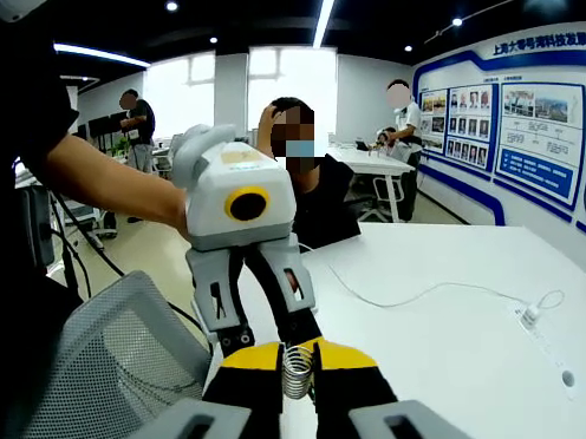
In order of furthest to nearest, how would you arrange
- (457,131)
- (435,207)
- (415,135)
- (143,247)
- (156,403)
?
(435,207) > (457,131) > (415,135) > (143,247) > (156,403)

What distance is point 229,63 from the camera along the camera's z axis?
4.048 meters

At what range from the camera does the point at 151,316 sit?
0.836 ft

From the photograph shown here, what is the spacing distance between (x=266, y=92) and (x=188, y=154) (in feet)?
15.567

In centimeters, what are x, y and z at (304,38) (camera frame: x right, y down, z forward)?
(18.0, -340.7, 377.8)

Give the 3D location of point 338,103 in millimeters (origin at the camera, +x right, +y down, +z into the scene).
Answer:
(825, -2157, 4206)

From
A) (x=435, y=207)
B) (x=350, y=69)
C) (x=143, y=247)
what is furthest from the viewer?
(x=350, y=69)

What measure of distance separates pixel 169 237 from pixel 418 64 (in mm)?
4970

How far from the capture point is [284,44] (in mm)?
3919

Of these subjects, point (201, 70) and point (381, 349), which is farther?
point (201, 70)

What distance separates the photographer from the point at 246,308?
1.366 ft

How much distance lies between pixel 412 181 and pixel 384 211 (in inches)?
17.73

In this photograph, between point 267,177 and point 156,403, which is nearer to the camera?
point 267,177

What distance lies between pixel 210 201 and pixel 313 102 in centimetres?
466.5

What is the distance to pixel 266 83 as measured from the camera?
4.187 meters

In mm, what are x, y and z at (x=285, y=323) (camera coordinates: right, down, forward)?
(-6, 71, 159)

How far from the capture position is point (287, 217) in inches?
6.89

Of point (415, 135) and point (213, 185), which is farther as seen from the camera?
point (415, 135)

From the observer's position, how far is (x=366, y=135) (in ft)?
14.330

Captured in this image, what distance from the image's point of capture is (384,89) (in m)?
4.043

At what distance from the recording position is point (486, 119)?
214.6 cm

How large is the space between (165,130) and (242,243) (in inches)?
209.96

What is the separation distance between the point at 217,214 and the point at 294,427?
25.4 cm
